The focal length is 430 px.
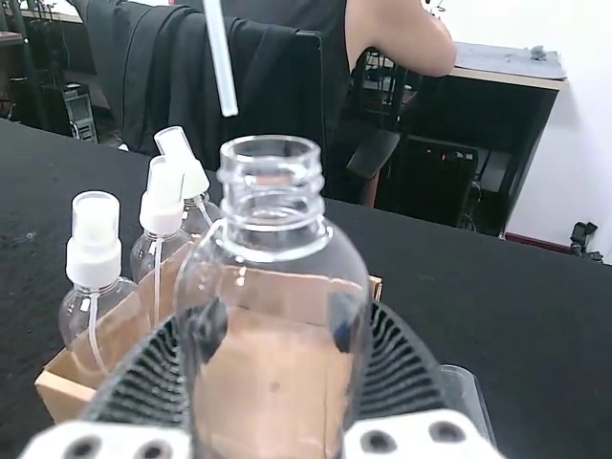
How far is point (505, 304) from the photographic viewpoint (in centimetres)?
34.6

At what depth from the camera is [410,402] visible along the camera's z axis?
0.282 ft

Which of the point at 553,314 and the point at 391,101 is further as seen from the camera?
the point at 391,101

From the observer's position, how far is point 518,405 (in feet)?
0.892

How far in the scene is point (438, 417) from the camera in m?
0.078

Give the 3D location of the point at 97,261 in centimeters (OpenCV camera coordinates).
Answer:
(-9.3, 1.7, 19.8)

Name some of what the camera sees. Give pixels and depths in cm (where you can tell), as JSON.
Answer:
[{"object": "cardboard box", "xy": [59, 383], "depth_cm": 21.7}, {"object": "uncapped clear bottle", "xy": [273, 249]}, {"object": "dip tube", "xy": [222, 57]}]

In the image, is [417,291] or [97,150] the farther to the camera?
[97,150]

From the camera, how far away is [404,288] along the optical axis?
1.174 ft

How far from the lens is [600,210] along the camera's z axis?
4.365 ft

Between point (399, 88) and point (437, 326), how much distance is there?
1.304 meters

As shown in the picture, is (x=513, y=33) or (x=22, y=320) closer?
(x=22, y=320)

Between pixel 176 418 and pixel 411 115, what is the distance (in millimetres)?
1603

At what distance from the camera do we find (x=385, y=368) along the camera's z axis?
0.311 feet

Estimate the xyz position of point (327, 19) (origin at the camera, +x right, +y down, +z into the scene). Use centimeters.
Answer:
(4.2, -31.7, 67.6)

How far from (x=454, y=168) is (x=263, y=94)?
1002mm

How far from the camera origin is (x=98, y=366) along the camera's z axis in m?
0.215

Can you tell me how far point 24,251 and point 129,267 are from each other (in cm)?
9.7
